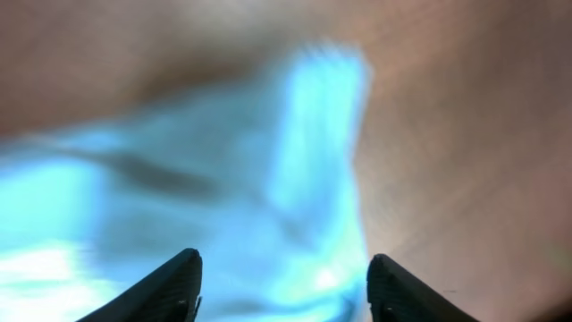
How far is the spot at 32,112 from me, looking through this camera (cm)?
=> 15.6
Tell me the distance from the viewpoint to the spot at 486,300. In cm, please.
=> 28.6
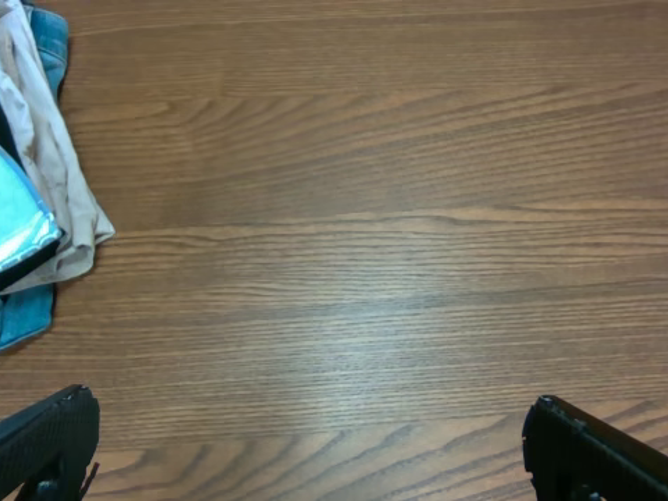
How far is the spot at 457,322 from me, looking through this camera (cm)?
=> 34.8
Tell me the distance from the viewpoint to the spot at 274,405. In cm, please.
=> 31.6
